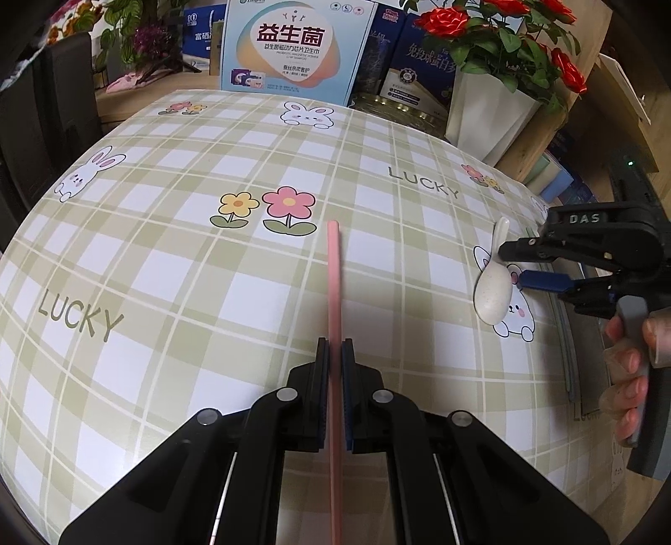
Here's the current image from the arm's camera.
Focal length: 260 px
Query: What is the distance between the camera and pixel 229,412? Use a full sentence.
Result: From the viewpoint of this photo, pixel 229,412 is 11 cm away.
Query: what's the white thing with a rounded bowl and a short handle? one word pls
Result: Spoon
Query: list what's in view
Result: A checked tablecloth, a pink stick, a white spoon, red flowers in a white pot, some boxes, black gripper jaws and a hand holding another gripper.
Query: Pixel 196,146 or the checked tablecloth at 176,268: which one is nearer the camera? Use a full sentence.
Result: Of pixel 196,146 and the checked tablecloth at 176,268, nearest the camera position is the checked tablecloth at 176,268.
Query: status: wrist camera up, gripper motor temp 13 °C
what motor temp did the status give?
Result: 13 °C
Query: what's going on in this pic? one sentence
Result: Black gripper jaws are at a pink stick over a table with a checked cloth, while a hand holds another gripper near a white spoon on the right.
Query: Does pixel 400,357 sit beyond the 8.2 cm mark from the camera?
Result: Yes
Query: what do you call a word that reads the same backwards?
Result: It's called a palindrome.
